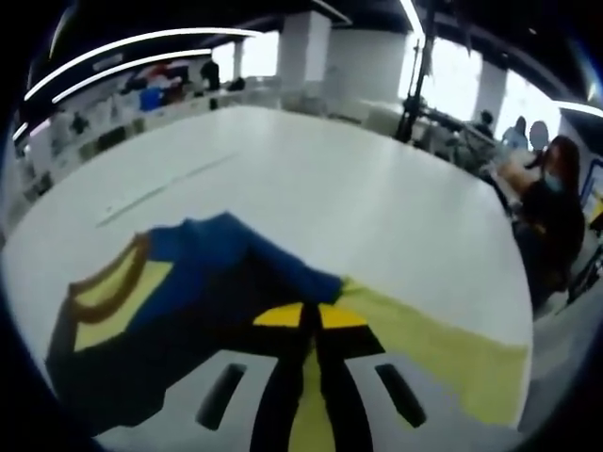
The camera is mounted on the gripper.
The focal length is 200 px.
Nearer to camera: the spot at [275, 291], or the spot at [260, 89]?
Options: the spot at [275, 291] | the spot at [260, 89]
the spot at [275, 291]
Nearer to camera: the spot at [405, 71], or the spot at [168, 337]?
Options: the spot at [168, 337] | the spot at [405, 71]
the spot at [168, 337]
Nearer to camera: the spot at [261, 67], or the spot at [399, 336]?
Options: the spot at [399, 336] | the spot at [261, 67]
the spot at [399, 336]
What's the camera's distance to the spot at [392, 86]?
Options: 16.1 m | 7.4 m | 3.4 m | 1.6 m
3.4 m
